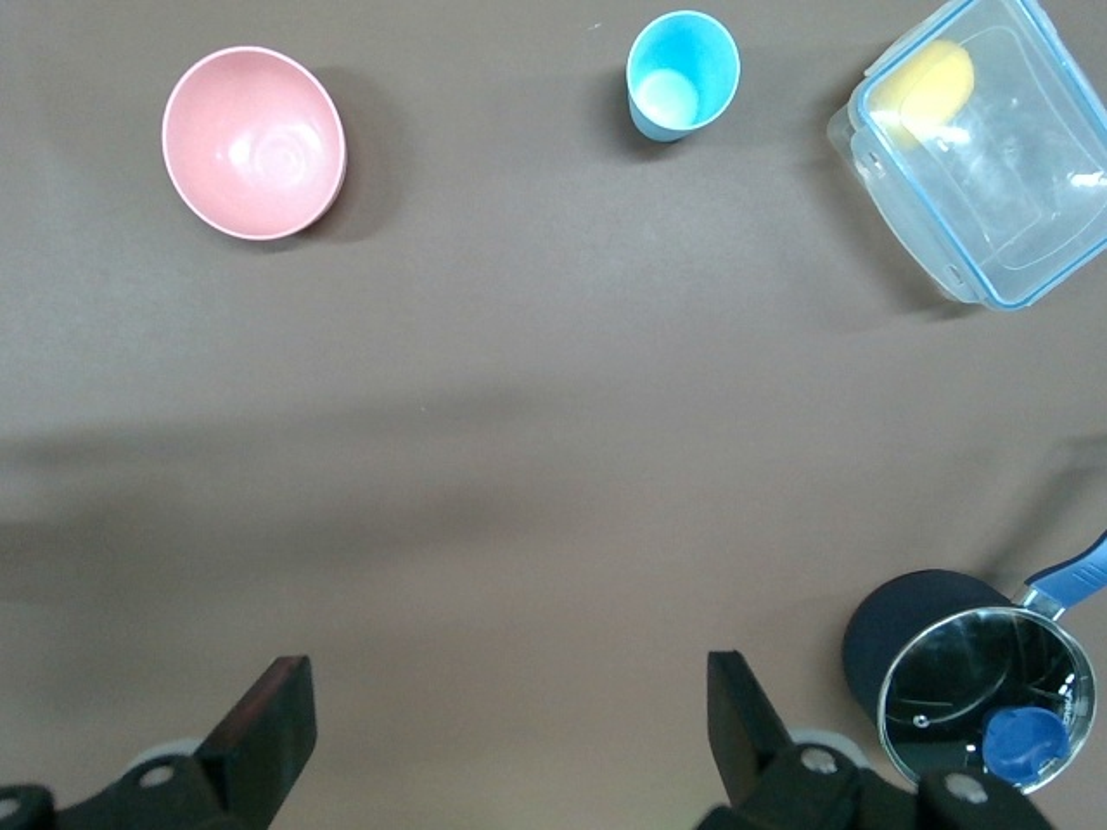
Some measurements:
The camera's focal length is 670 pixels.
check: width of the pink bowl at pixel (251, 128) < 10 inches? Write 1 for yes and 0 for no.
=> 1
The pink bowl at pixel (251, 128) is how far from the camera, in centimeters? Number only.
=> 51.7
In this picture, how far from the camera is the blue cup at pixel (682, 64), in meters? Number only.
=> 0.502
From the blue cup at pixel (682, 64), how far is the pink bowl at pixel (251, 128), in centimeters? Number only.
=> 33.5
